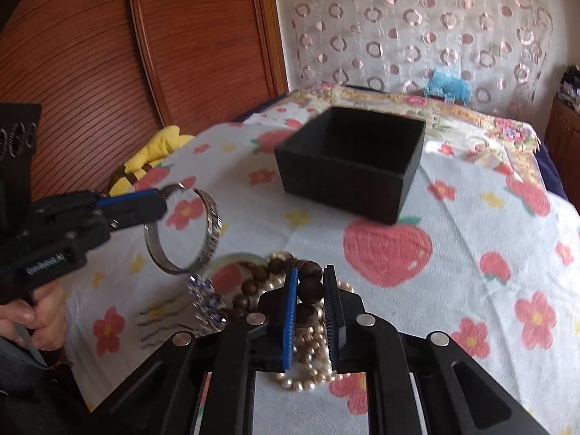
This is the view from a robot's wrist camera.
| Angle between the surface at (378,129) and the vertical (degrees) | 21 |
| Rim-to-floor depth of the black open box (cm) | 4.8 |
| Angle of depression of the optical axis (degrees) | 44 |
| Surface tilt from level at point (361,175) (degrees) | 89 |
